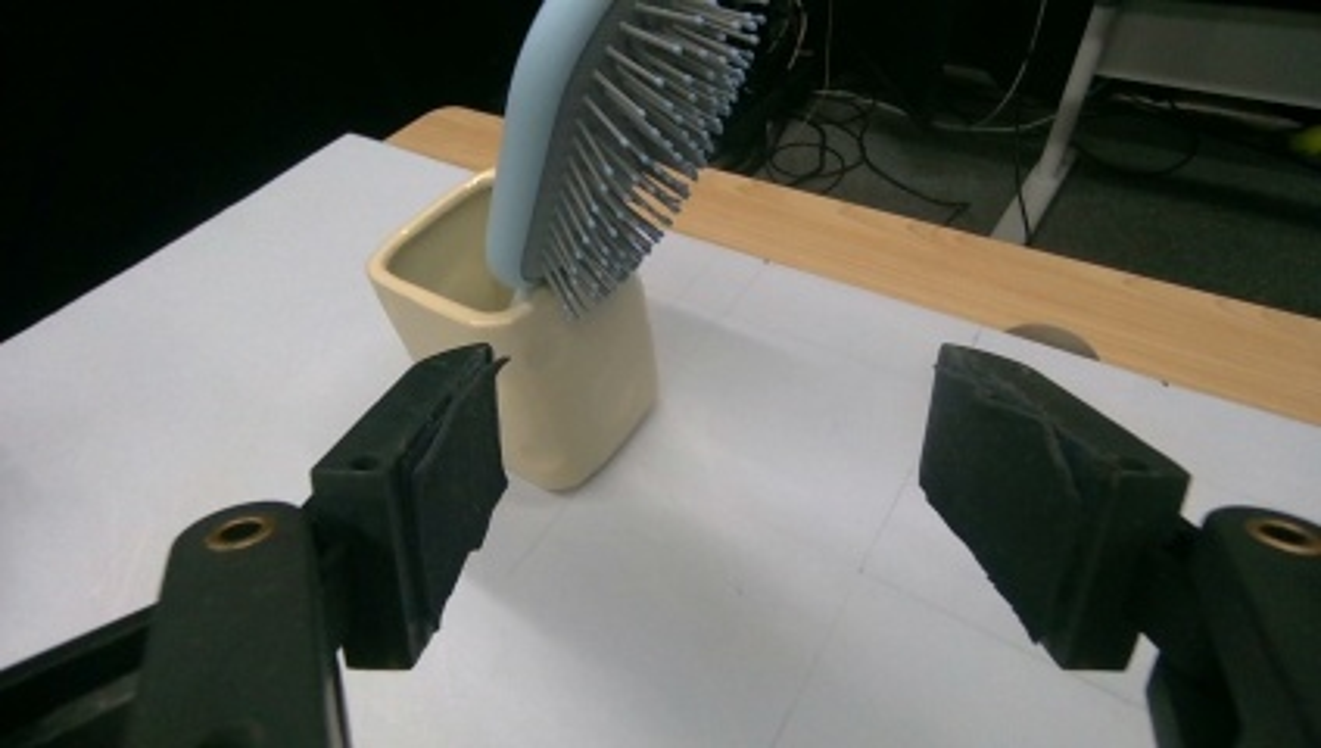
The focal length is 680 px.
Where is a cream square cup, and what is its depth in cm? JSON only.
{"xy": [574, 381], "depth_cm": 25.4}
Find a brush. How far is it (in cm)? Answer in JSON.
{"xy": [630, 70], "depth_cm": 15.4}
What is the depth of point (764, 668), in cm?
24.0
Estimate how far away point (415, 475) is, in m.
0.07
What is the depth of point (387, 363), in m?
0.37
